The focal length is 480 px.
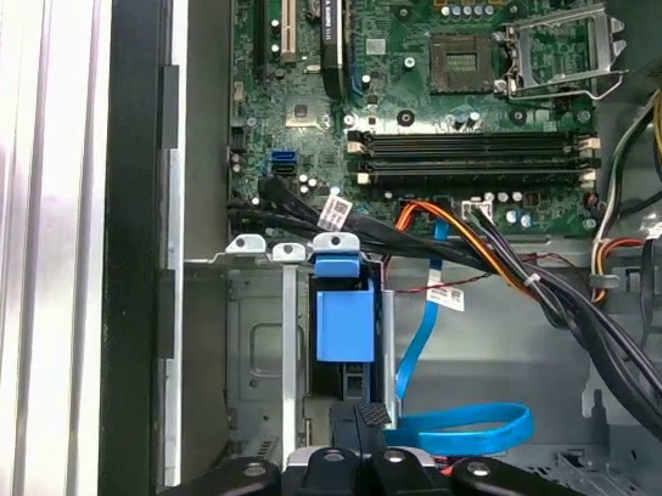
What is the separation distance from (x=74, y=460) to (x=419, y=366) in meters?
0.26

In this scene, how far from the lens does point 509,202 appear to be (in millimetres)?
319

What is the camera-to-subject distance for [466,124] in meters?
0.33

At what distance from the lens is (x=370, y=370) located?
0.19 meters

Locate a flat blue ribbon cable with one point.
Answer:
(463, 428)

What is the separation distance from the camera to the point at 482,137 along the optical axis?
31.9cm

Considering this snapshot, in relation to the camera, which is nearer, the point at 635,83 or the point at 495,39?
the point at 635,83

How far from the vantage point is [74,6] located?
372mm

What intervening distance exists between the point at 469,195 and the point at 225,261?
0.603 ft

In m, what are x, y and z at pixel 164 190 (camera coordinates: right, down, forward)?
(-0.061, -0.021, 0.176)

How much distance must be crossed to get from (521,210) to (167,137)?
235mm

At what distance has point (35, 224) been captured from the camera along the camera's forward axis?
0.36m

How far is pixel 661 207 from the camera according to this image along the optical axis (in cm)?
32.4

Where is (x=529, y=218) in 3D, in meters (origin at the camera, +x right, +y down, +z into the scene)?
(0.129, -0.019, 0.314)

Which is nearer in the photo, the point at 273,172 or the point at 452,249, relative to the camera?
the point at 452,249

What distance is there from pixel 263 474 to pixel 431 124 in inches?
10.65

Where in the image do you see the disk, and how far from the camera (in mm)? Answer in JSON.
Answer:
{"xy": [344, 320], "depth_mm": 183}

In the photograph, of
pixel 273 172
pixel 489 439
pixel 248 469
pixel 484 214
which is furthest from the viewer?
pixel 273 172

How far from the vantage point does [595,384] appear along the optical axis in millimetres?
273
